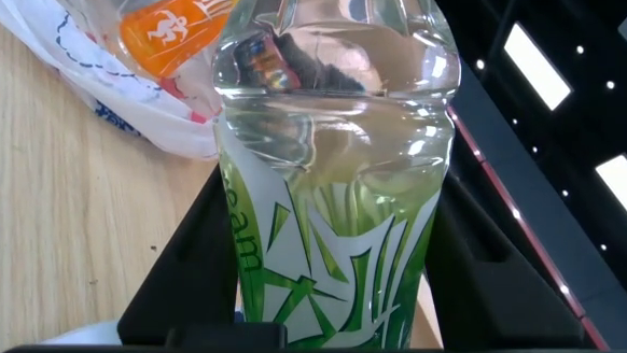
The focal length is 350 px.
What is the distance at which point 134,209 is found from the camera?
266mm

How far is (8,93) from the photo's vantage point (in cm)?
20.6

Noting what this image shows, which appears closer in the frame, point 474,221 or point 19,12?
point 474,221

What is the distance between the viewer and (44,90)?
233mm

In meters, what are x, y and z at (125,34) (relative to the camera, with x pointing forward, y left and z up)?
(0.331, 0.182, 0.138)

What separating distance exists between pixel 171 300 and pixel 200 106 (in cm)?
39.0

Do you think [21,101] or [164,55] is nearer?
[21,101]

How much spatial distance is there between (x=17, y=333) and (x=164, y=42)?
27.0cm

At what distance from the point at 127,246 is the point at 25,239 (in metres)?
0.069

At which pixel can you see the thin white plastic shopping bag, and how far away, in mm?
[100,96], 252 mm

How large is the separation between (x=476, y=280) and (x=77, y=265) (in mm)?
212

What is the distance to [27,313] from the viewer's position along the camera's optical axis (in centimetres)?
16.2

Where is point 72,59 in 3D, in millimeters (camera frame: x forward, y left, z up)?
(234, 166, 81)

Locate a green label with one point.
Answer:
(331,193)

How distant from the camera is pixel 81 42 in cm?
24.4

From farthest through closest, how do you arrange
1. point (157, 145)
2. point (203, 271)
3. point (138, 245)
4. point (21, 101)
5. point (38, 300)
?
point (157, 145) → point (138, 245) → point (21, 101) → point (38, 300) → point (203, 271)

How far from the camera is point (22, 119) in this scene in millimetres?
206

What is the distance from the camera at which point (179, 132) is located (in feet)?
0.977

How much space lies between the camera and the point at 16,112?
8.08 inches
